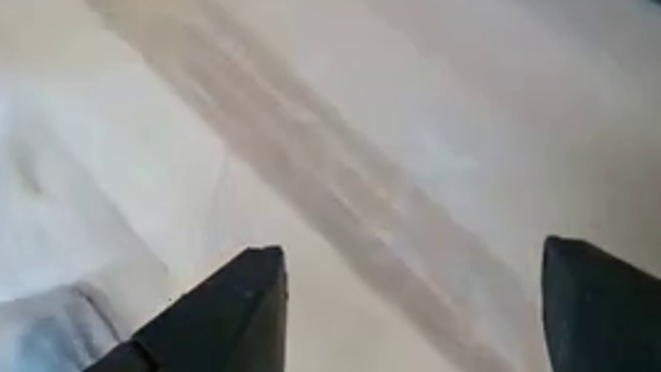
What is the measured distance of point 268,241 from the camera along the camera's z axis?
16.6 cm

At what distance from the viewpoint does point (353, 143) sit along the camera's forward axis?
139 millimetres

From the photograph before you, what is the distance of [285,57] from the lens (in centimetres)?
14.6

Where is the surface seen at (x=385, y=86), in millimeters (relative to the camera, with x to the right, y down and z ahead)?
(9, -17, 130)

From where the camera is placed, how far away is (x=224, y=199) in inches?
6.81

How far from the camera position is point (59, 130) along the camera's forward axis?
0.733 ft

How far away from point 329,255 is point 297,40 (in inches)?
1.62

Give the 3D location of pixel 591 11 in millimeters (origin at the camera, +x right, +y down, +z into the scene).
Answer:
(34, -23, 101)

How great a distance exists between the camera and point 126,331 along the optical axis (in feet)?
0.73

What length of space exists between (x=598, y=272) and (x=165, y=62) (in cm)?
11.4

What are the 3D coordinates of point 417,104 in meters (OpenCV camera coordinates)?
(0.014, -0.013, 0.127)

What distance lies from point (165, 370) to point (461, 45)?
6.9cm

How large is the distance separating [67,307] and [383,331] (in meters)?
0.12

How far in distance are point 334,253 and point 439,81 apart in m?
0.04

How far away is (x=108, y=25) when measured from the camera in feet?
0.62

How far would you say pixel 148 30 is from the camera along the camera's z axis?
17.8 centimetres

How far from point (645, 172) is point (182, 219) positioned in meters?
0.12

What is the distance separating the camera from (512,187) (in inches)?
4.62
